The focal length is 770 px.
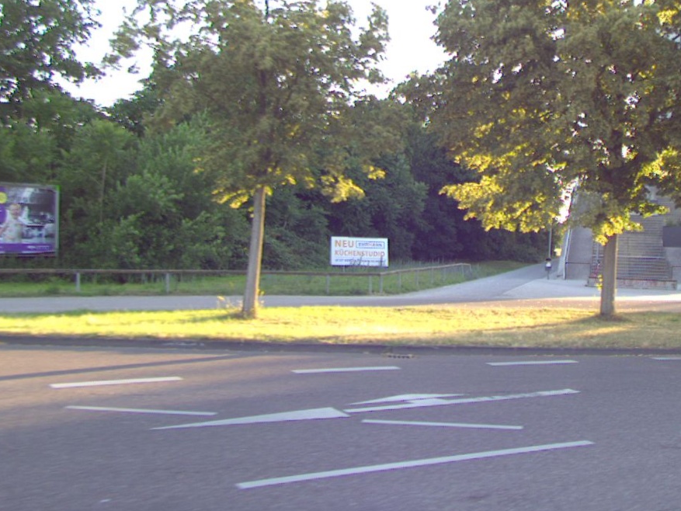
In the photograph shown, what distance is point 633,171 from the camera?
18492 millimetres

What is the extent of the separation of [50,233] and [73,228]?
109cm

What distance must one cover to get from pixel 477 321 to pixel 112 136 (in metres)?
18.3

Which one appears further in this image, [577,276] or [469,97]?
[577,276]

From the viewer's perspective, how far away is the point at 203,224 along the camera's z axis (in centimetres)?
3114

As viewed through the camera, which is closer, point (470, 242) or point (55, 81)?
point (55, 81)

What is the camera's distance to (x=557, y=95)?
15.8 metres

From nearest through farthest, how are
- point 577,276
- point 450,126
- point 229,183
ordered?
point 229,183 < point 450,126 < point 577,276

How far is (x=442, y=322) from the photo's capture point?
16.8m

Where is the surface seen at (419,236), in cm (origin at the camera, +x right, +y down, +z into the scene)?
(710, -162, 6795)

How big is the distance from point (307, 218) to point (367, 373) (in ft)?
114

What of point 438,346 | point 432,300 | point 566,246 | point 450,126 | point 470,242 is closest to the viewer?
point 438,346

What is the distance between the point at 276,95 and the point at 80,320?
572 cm

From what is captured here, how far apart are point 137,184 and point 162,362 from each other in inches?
888

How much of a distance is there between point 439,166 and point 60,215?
3887 cm

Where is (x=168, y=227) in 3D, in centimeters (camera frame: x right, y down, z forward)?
(-667, -103, 3075)

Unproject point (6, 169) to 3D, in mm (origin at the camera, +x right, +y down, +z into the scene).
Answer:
(-11899, -2965, 28539)

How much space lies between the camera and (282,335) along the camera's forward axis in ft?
41.2

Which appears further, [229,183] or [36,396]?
[229,183]

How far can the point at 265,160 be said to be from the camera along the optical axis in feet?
52.9

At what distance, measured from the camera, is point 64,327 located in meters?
13.3

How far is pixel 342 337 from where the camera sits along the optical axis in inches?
496

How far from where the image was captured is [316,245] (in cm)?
4415
